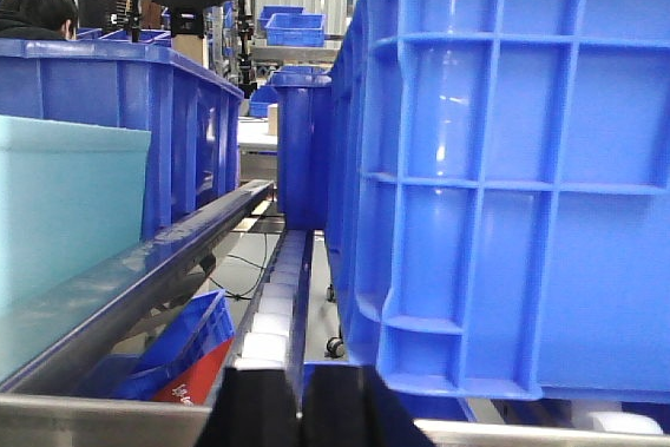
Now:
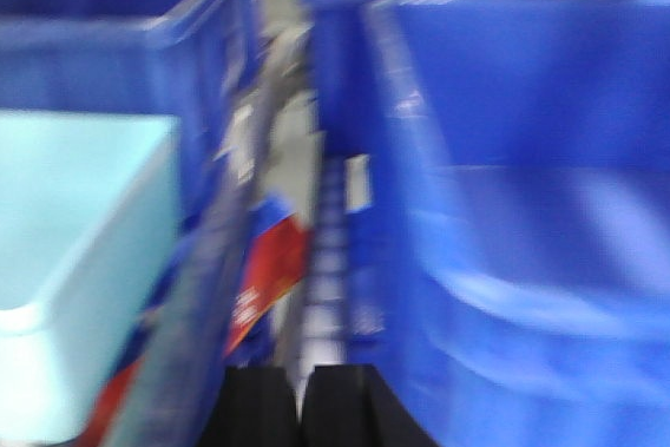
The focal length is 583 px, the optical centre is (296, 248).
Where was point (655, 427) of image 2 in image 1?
[558, 139]
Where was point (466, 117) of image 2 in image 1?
hidden
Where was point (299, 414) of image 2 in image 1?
on the gripper
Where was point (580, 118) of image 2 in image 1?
hidden
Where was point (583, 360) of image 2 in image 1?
[482, 61]
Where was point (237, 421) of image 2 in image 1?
on the gripper
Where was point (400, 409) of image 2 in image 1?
on the gripper
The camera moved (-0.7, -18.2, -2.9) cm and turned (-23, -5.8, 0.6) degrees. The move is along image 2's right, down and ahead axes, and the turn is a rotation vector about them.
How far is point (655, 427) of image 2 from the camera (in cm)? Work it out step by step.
Same point in image 1: (558, 139)
Lens distortion: small
Corrected for the turn = (558, 139) rotated by (23, 5.8, -0.6) degrees = (689, -160)
Disparity in y = -160 − 427 = -587 px
Pixels from centre = -160 − 248 = -408 px
Depth = (focal length × move down − pixels from centre × move ahead) ÷ disparity = (583 × (-18.2) − (-408) × (-2.9)) ÷ (-587) = (-10610.6 − 1183.2) ÷ (-587) = -11793.8 ÷ (-587) = 20.1 cm
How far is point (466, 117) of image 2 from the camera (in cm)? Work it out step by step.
Same point in image 1: hidden, so can't triangulate
Depth by eye ≈ 55.6 cm
